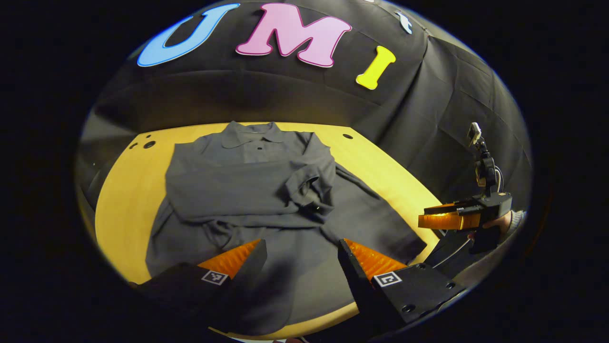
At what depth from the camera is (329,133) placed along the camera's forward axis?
686mm

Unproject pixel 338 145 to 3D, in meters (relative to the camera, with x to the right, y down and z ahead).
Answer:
(0.142, -0.140, 0.601)

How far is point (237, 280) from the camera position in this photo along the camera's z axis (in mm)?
62

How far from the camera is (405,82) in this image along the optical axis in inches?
25.16

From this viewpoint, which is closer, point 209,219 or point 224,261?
point 224,261

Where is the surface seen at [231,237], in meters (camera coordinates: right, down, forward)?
(-0.106, 0.103, 0.187)

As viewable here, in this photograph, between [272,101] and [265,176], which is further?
[272,101]

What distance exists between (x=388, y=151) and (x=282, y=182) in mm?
801

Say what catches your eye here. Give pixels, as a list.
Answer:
- yellow wooden table [123, 190]
- dark grey collared shirt [247, 190]

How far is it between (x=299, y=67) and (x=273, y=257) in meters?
0.624

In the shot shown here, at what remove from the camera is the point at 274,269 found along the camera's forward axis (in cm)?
16.8

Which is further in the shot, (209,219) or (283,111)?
(283,111)

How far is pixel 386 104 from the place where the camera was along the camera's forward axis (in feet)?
2.551

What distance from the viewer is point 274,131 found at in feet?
1.712

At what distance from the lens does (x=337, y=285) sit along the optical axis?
16.1cm

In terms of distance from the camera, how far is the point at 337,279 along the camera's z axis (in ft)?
0.557

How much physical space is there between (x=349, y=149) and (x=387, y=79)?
21.85 inches

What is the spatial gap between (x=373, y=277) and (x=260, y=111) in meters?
0.629
